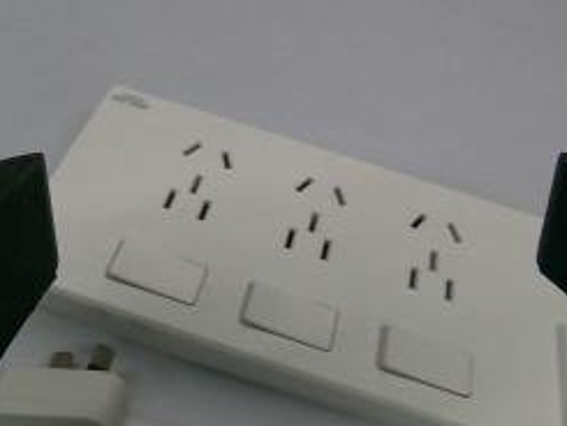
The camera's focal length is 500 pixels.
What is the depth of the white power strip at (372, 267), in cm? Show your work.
Physical size ≈ 8.6 cm
Endpoints: (328, 403), (402, 176)
Size in pixels = √((402 − 328)² + (403 − 176)²) = 239 px
Distance from the camera = focal length × physical size ÷ size in pixels = 500 × 8.6 ÷ 239 = 18.0 cm
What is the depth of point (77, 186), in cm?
17.6
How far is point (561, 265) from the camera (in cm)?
8.9
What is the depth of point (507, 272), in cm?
17.8
